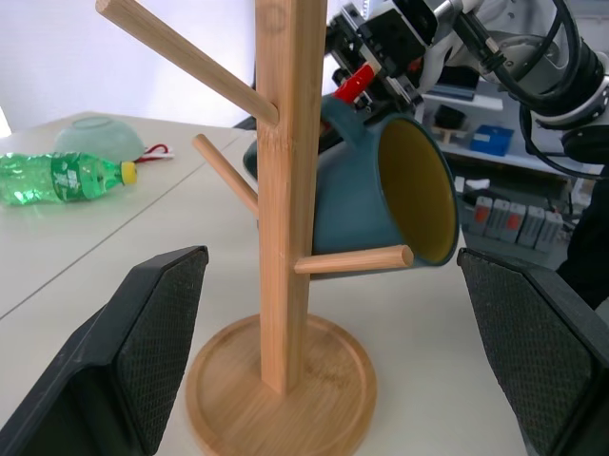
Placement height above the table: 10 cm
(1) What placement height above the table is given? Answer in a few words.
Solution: 10 cm
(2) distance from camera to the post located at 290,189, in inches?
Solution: 6.7 in
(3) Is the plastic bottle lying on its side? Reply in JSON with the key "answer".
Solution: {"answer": "yes"}
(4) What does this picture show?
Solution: A wooden stand with pegs on a light table, with a blue mug held by a robot arm behind it and a green bottle and a bowl off to the side.
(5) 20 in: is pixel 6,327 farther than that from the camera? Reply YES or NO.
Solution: NO
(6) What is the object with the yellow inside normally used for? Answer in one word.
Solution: Drinking
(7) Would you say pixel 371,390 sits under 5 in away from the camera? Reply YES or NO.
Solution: NO
